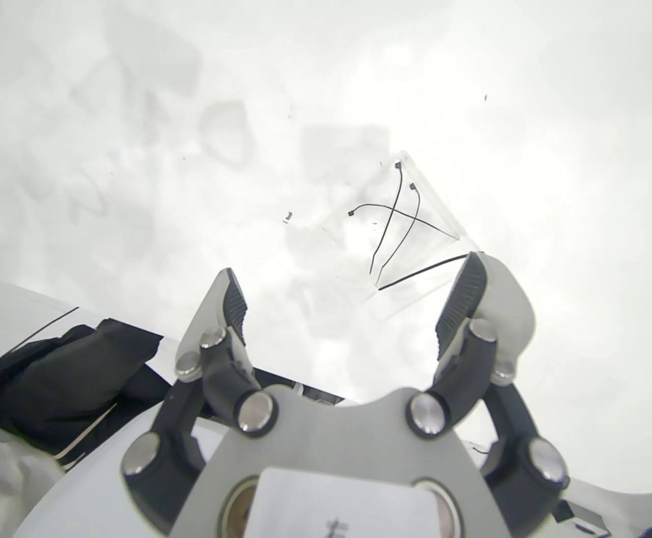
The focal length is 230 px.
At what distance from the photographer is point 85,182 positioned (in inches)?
8.45

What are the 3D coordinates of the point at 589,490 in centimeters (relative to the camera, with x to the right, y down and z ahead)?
(142.4, 139.3, 129.8)

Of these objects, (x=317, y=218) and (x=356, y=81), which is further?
(x=317, y=218)

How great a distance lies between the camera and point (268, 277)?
230 millimetres

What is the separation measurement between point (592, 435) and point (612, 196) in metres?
0.273

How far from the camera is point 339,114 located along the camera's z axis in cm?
16.5

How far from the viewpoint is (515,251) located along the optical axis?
0.187 meters

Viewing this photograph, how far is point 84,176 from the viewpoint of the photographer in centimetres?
21.2

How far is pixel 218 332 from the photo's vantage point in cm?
8.5

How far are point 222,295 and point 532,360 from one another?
28.4cm

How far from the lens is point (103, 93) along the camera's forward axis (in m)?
0.181

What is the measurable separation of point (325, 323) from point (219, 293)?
159 mm

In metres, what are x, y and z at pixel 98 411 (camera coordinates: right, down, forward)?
(-0.660, 0.425, 0.602)

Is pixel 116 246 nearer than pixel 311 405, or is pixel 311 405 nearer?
pixel 311 405

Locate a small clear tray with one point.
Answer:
[408,234]

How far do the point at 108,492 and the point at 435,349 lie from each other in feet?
1.198

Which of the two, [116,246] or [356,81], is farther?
[116,246]

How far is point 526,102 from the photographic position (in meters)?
0.148
